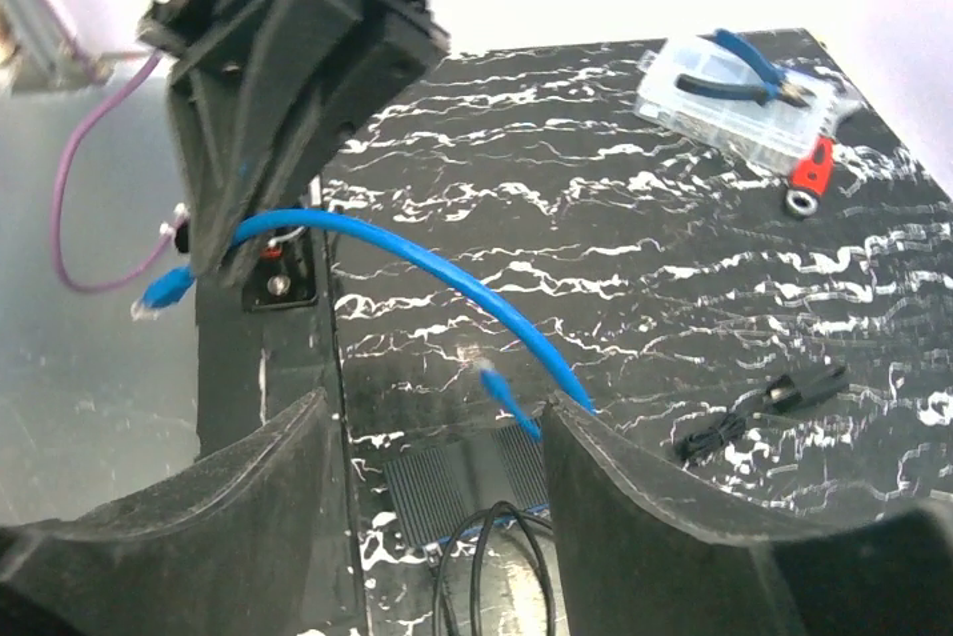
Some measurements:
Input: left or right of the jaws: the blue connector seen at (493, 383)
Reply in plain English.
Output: Relative to my fingers, the blue connector seen at (493, 383) is on my right.
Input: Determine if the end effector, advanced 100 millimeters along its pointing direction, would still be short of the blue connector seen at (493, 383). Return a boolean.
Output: True
